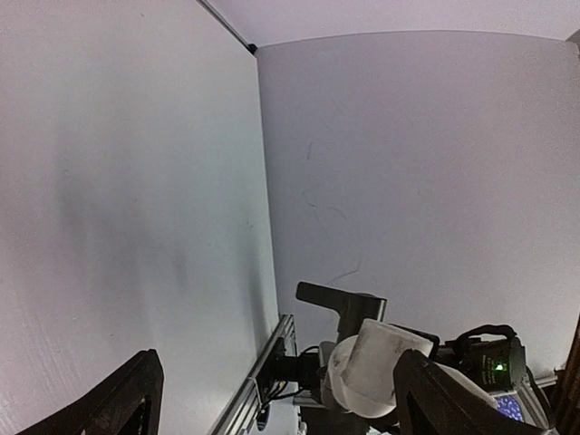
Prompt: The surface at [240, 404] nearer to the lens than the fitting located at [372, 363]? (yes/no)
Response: No.

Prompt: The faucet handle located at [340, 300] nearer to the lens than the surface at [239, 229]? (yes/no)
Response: Yes.

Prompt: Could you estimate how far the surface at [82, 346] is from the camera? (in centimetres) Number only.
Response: 21.0

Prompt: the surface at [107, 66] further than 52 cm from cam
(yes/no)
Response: No.

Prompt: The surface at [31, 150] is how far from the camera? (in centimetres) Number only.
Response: 17.7

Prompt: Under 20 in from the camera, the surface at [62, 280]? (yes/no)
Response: Yes.

